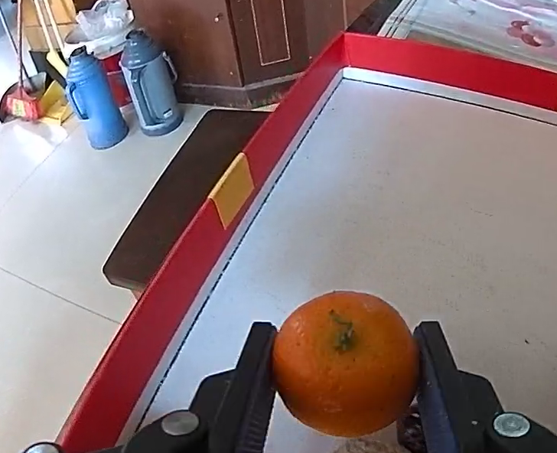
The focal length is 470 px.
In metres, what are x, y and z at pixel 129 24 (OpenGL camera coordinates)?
(-0.560, 0.721, -1.546)

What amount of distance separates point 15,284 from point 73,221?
0.902 feet

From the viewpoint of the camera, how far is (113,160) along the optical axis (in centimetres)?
156.7

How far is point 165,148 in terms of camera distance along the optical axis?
1.568 metres

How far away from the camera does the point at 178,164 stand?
66.7 cm

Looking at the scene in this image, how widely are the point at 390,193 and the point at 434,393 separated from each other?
116 mm

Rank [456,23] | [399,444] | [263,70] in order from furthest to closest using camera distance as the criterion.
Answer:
[263,70], [456,23], [399,444]

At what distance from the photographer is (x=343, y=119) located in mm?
228

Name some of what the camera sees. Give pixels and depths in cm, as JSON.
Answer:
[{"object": "red-edged tray", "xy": [501, 82], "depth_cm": 22.0}]

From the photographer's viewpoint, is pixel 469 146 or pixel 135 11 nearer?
pixel 469 146

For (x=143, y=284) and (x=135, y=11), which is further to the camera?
(x=135, y=11)

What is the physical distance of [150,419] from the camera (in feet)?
0.453

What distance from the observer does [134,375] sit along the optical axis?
13.5 cm

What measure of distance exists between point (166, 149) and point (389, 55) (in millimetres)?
1403

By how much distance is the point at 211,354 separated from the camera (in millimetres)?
152

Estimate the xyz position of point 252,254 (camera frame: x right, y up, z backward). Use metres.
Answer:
(-0.010, -0.011, -0.178)

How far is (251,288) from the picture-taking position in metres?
0.168

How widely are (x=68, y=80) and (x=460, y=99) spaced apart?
4.922 feet
